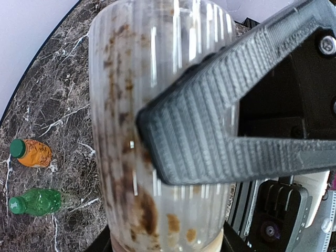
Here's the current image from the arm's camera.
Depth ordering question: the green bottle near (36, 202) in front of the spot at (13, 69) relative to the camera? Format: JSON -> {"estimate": true}
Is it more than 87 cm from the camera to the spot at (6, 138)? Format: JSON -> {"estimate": false}
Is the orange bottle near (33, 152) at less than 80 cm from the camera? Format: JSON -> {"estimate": true}
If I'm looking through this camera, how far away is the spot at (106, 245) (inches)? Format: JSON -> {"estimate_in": 2.9}
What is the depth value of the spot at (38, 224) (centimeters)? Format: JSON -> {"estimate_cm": 33.6}
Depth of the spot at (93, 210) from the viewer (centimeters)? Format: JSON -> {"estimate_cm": 37.0}
